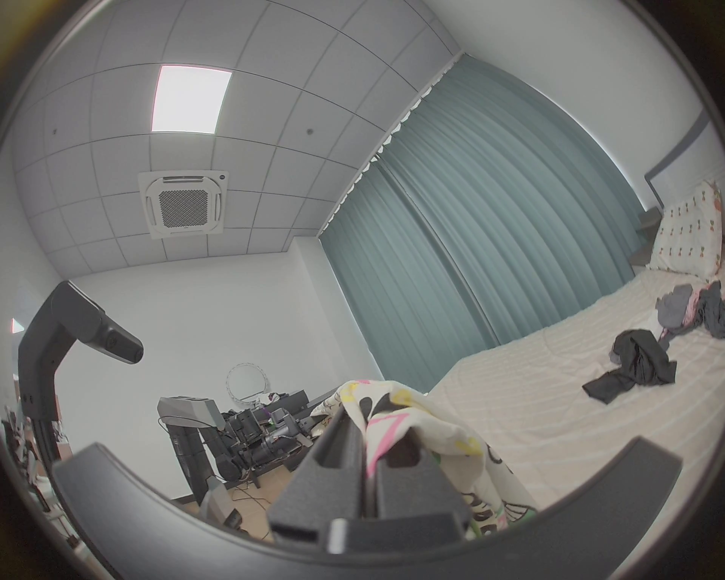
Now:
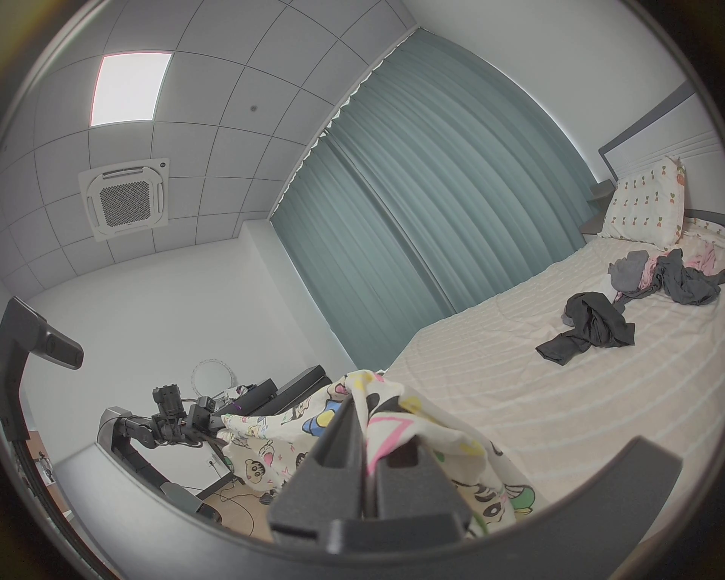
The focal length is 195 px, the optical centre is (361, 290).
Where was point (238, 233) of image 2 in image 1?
[288, 247]
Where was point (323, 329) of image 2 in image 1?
[361, 349]
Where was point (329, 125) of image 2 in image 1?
[380, 150]
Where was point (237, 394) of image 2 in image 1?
[269, 400]
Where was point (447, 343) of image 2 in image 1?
[490, 376]
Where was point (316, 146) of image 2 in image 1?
[368, 170]
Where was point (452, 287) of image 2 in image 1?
[498, 318]
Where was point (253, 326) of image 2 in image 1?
[293, 337]
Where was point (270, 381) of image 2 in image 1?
[302, 392]
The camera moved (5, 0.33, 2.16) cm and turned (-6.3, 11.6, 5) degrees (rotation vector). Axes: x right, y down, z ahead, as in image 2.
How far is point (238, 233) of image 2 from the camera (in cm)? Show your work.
Same point in image 1: (288, 247)
Lens distortion: too large to triangulate
Depth by eye ≈ 284.2 cm
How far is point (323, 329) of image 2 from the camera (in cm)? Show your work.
Same point in image 1: (361, 349)
Lens distortion: small
With the camera's turn undone = (361, 349) rotated by (6.3, -11.6, -5) degrees = (326, 329)
Disparity in x = 326 - 323 = 3 px, too small to triangulate
Depth by eye ≈ 273.5 cm
